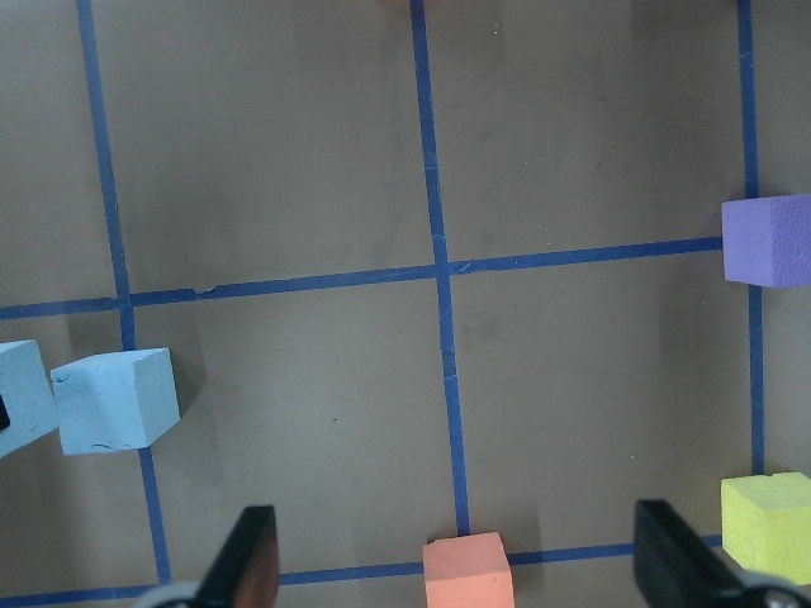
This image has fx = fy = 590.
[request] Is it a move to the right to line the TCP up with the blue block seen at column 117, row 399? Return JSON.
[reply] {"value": false}
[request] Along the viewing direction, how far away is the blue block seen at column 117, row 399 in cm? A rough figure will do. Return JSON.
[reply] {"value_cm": 40}
